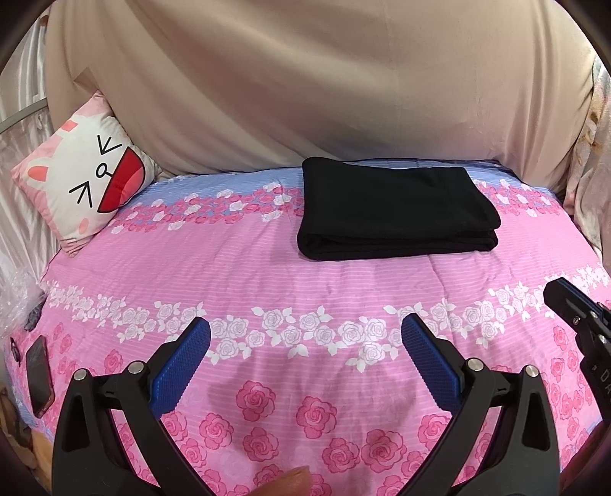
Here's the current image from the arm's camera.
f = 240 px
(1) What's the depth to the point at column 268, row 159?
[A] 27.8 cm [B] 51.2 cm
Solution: [B]
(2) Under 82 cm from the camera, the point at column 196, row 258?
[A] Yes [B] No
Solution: [A]
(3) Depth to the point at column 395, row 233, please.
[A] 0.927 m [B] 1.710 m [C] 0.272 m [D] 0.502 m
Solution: [C]
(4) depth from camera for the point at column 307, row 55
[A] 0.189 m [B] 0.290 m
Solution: [B]
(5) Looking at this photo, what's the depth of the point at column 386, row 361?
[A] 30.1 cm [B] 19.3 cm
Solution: [B]
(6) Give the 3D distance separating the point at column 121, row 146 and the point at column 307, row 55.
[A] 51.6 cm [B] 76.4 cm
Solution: [A]
